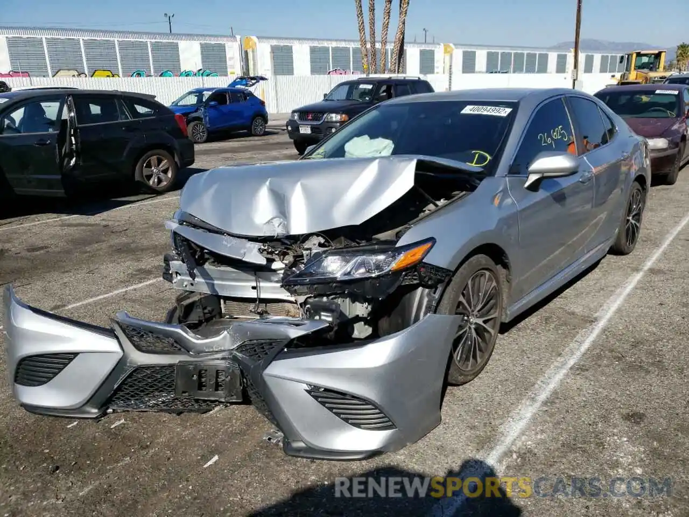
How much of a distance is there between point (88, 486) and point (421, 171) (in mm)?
2376

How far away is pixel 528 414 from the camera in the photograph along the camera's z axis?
321cm

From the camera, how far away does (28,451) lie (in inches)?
118

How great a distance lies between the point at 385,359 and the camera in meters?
2.49

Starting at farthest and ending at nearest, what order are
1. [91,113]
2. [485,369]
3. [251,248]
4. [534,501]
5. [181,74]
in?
[181,74], [91,113], [485,369], [251,248], [534,501]

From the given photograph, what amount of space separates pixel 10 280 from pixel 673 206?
8498 mm

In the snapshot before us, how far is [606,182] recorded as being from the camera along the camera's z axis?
4.82m

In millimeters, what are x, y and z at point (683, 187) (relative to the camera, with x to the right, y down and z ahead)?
(5733, -1198, 9930)

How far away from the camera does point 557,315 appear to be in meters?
4.54

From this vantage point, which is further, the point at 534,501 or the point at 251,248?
the point at 251,248

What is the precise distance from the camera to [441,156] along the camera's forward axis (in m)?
3.95

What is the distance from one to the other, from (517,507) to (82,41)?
40.1 metres

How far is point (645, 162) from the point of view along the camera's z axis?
5.95 meters

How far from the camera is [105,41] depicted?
121ft

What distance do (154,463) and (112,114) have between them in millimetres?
7796

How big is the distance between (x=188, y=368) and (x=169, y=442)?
1.97 feet

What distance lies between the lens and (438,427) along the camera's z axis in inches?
123

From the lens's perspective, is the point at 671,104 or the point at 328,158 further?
the point at 671,104

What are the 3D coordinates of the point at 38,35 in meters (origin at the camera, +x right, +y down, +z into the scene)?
(-18.05, -13.13, 34.62)

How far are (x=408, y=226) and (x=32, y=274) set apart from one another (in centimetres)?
452

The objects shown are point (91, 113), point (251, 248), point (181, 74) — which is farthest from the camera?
point (181, 74)

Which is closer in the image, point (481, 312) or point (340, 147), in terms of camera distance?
point (481, 312)

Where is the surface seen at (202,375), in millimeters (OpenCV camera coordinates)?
(-649, 534, 2688)
